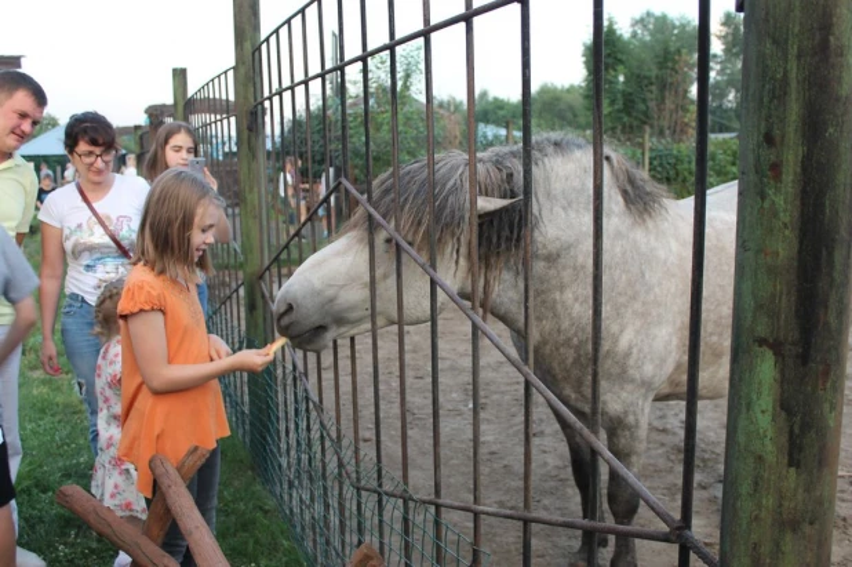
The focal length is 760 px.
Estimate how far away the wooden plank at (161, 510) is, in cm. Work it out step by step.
Edge pixels: (196, 446), (148, 537)
Actual size ≈ 24.4 cm
Size in the image = √((196 − 148)² + (537 − 446)²) = 103 px
Distance from the camera = focal length × actual size / size in the image = 760 × 24.4 / 103 = 180.0 cm
